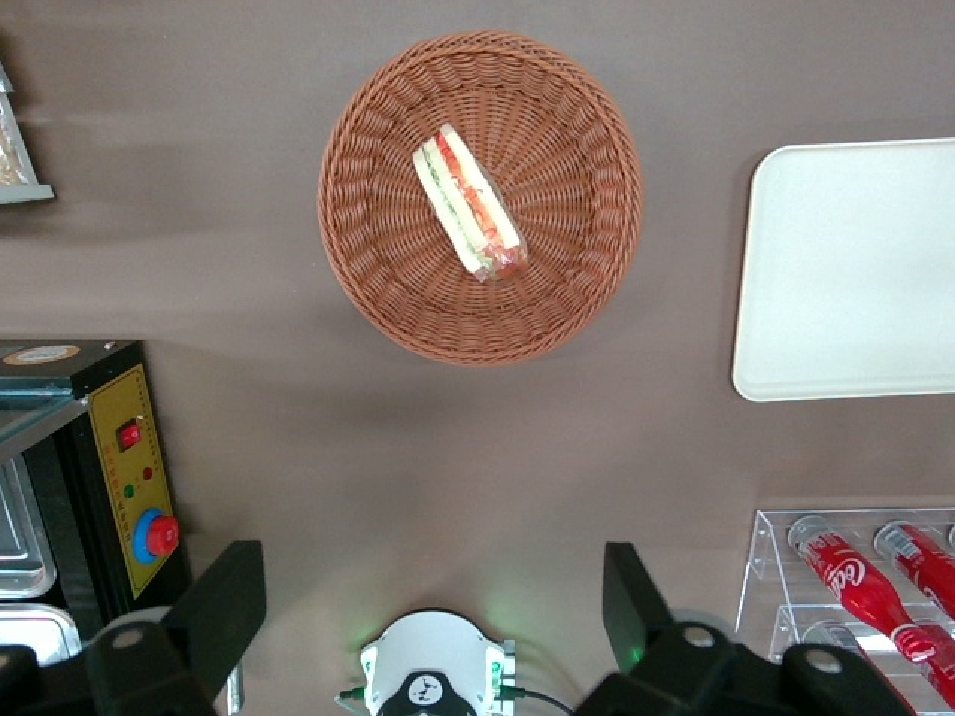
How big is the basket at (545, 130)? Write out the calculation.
Real size ≈ 29.1 cm
Edge pixels: (479, 32), (479, 364)
Size in pixels = 364 − 32 = 332 px
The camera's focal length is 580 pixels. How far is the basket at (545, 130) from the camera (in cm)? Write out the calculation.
Distance from the camera = focal length × real size / size in pixels = 580 × 29.1 / 332 = 50.8 cm
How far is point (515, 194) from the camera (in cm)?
55.9
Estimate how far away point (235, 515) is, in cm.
69.7
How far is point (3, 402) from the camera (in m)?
0.504
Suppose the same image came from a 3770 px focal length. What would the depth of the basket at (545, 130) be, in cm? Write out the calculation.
Distance from the camera = focal length × real size / size in pixels = 3770 × 29.1 / 332 = 330.4 cm
